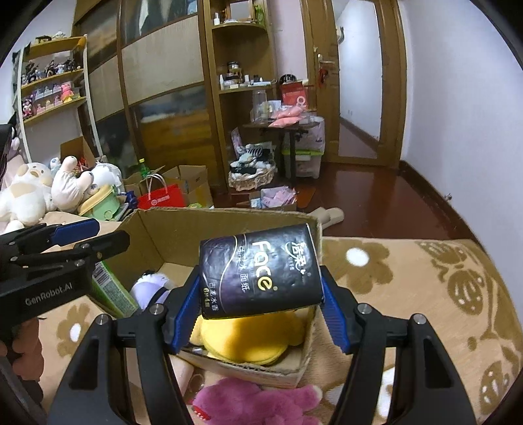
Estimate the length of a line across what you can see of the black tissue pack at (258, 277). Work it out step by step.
Real size ≈ 4.2 cm
Endpoints: (252, 232), (264, 313)
Size in the image = √((264 − 252)² + (313 − 232)²) = 82 px
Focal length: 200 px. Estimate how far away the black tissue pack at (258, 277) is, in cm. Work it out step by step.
Depth = focal length × real size ÷ size in the image = 200 × 4.2 ÷ 82 = 10.2 cm
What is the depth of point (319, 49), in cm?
116.6
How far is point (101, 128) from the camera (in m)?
1.23
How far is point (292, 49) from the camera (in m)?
1.20
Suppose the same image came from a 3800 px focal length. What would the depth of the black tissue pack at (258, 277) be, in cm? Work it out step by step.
Depth = focal length × real size ÷ size in the image = 3800 × 4.2 ÷ 82 = 194.6 cm
